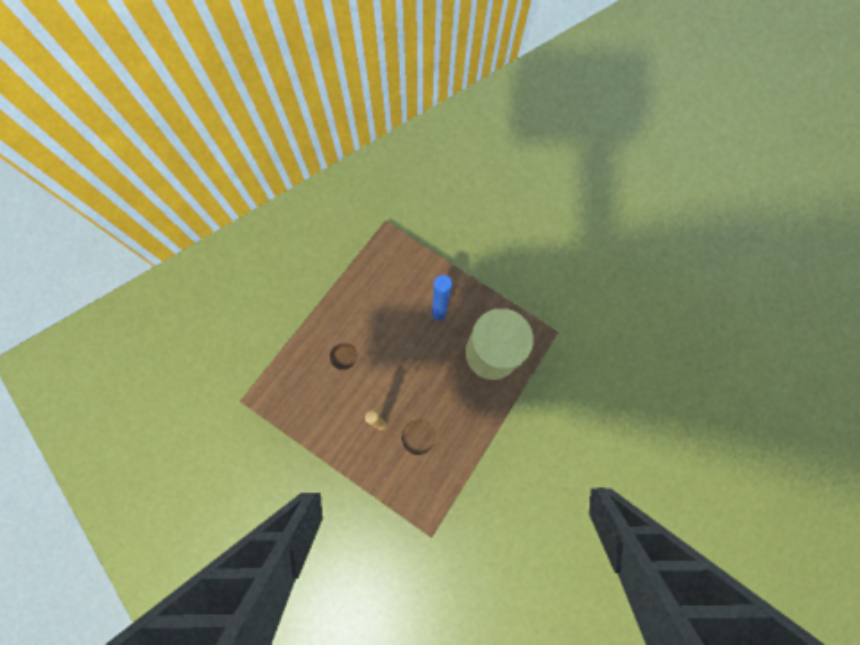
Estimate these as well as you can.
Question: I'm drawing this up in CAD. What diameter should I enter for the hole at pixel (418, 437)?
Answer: 2.1 centimeters

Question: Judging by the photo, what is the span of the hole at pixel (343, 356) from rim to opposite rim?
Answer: 1.8 centimeters

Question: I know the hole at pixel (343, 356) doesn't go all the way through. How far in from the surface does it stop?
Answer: 1.0 centimeters

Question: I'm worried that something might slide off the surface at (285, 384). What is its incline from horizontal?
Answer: 0 deg

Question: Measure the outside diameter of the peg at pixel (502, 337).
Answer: 3.5 centimeters

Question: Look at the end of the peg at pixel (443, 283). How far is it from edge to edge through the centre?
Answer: 1.0 centimeters

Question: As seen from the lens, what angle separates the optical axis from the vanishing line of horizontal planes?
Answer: 74 deg

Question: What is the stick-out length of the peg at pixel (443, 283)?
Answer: 5.6 centimeters

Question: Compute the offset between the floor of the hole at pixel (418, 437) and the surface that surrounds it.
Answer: 0.7 centimeters

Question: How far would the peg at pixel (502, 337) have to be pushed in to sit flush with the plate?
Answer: 4.0 centimeters

